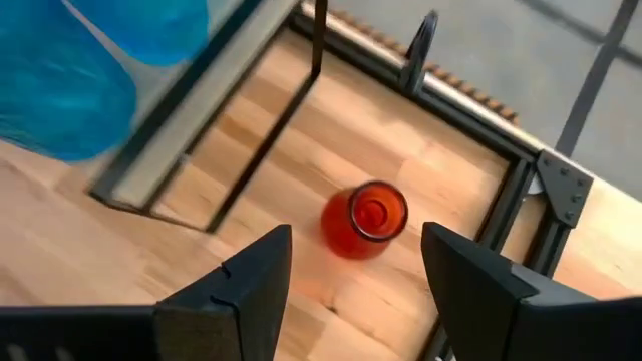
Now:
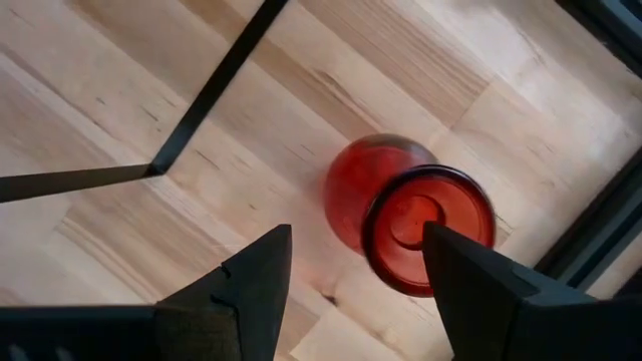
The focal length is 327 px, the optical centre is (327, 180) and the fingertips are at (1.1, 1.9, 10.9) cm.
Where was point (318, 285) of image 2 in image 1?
[321, 299]
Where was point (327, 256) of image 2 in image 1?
[325, 275]
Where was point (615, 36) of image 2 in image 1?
[464, 129]
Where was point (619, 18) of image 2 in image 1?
[462, 120]
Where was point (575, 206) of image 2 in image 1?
[473, 223]
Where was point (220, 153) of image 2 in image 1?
[250, 218]
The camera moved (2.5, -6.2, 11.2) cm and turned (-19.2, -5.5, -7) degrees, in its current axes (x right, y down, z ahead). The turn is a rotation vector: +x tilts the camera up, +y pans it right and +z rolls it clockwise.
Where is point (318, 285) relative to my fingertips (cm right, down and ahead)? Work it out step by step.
Same point in image 1: (321, 299)
Lens distortion: small
Corrected for the turn = (321, 299) rotated by (19.2, 5.5, 7) degrees = (345, 185)
Disparity in y = 185 - 285 = -100 px
Pixels from centre = 185 - 180 = 5 px
Depth = (focal length · move down - pixels from centre · move ahead) / disparity = (327 · (-6.2) - 5 · 11.2) / (-100) = (-2027.4 - 56) / (-100) = -2083.4 / (-100) = 20.8 cm
Right of the camera = (x - centre x) · depth / focal length = (318 - 327) · 20.8 / 327 = -0.6 cm
Down from the camera = (y - centre y) · depth / focal length = (285 - 180) · 20.8 / 327 = 6.7 cm
From the fingertips = (right, down, depth) - fingertips = (-0.6, 6.7, 20.8) - (1.1, 1.9, 10.9) = (-1.7, 4.8, 9.9) cm
Would the fingertips close on that exact spot? no
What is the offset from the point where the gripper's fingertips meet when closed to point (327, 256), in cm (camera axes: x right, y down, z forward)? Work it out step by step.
Same point in image 1: (325, 275)
Lens distortion: small
Corrected for the turn = (325, 275) rotated by (19.2, 5.5, 7) degrees = (352, 164)
Disparity in y = 164 - 256 = -92 px
Pixels from centre = 164 - 180 = -16 px
Depth = (focal length · move down - pixels from centre · move ahead) / disparity = (327 · (-6.2) - (-16) · 11.2) / (-92) = (-2027.4 - (-179.2)) / (-92) = -1848.2 / (-92) = 20.1 cm
Right of the camera = (x - centre x) · depth / focal length = (327 - 327) · 20.1 / 327 = 0.0 cm
Down from the camera = (y - centre y) · depth / focal length = (256 - 180) · 20.1 / 327 = 4.7 cm
From the fingertips = (right, down, depth) - fingertips = (0.0, 4.7, 20.1) - (1.1, 1.9, 10.9) = (-1.1, 2.8, 9.2) cm
Would the fingertips close on that exact spot? no
